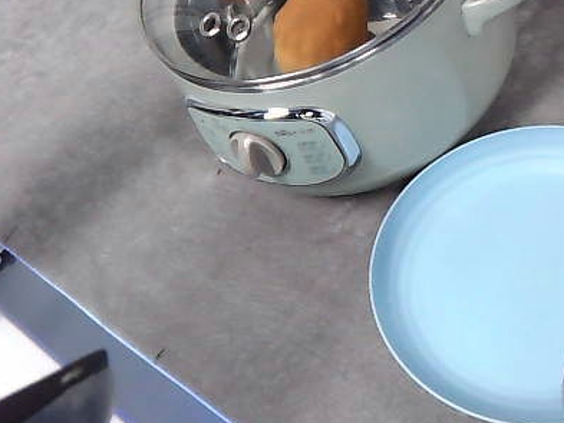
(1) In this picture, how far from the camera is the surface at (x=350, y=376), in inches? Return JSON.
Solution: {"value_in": 16.1}
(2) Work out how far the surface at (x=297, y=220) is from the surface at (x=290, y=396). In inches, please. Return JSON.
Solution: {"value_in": 5.3}
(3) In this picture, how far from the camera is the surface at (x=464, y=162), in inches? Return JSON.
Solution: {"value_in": 17.1}
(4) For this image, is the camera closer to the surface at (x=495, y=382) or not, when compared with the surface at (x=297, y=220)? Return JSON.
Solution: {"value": true}
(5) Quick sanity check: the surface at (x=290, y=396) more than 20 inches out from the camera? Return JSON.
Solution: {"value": false}
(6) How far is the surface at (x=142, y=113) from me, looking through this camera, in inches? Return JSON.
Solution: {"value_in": 24.5}
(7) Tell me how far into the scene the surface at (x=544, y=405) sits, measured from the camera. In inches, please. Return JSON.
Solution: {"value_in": 13.6}
